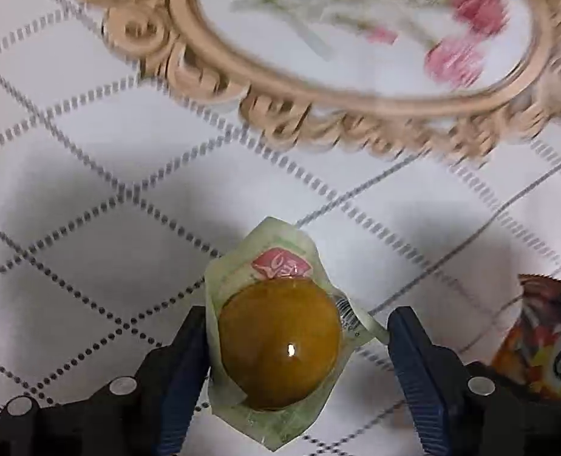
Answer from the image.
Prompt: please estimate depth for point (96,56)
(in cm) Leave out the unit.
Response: 18.5

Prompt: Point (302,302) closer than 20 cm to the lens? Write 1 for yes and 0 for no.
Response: 1

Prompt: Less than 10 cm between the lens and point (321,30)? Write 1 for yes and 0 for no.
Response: 0

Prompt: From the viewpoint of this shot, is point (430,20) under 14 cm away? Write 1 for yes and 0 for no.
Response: 0

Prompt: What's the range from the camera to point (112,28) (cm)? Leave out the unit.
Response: 18.8

